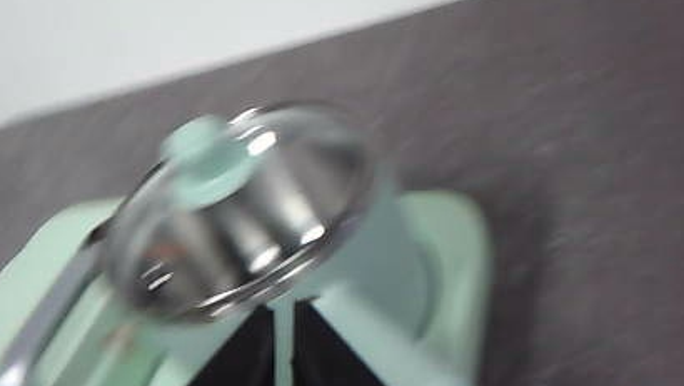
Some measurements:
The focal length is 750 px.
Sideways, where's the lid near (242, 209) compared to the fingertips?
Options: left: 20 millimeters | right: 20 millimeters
left: 20 millimeters

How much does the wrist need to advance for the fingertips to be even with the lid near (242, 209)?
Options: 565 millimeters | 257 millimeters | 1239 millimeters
257 millimeters

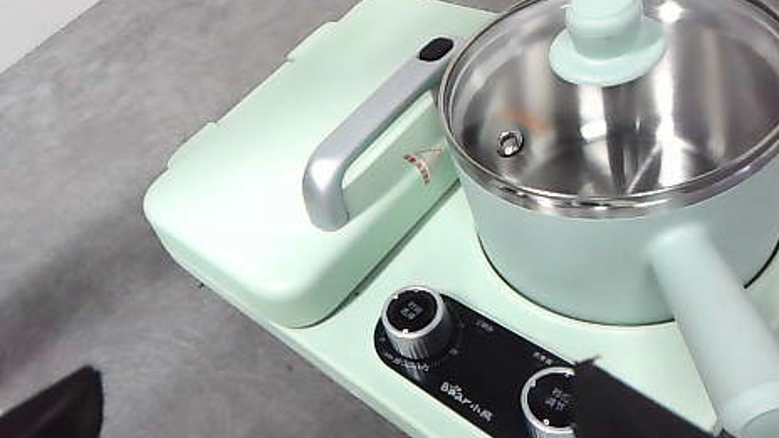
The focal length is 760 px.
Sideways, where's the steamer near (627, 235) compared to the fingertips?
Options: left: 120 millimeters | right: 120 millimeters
right: 120 millimeters

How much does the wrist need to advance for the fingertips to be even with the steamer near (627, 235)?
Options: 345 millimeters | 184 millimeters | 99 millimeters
184 millimeters

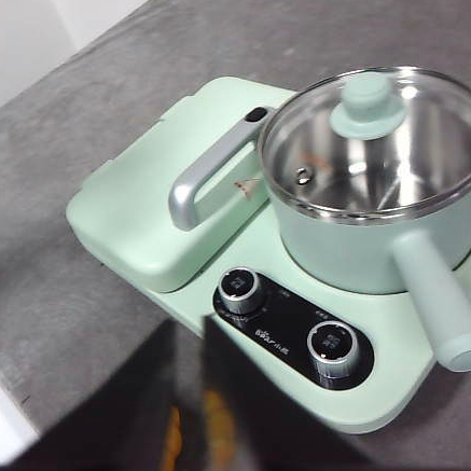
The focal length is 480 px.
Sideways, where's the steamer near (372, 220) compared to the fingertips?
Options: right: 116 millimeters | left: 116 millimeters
right: 116 millimeters

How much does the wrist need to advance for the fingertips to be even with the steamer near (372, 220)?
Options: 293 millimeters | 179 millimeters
179 millimeters

